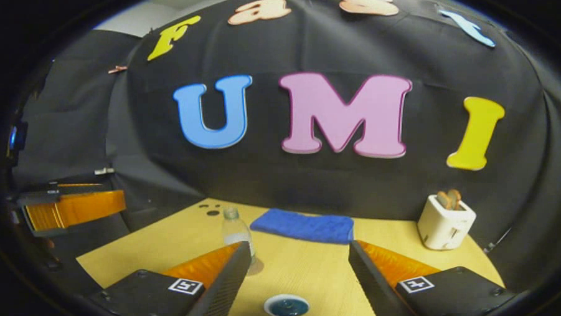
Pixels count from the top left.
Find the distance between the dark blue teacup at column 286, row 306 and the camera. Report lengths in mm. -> 269 mm
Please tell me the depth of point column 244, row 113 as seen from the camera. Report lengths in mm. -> 561 mm
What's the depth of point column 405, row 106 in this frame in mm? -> 407 mm
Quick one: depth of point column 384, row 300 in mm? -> 53 mm
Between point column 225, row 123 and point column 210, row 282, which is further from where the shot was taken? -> point column 225, row 123
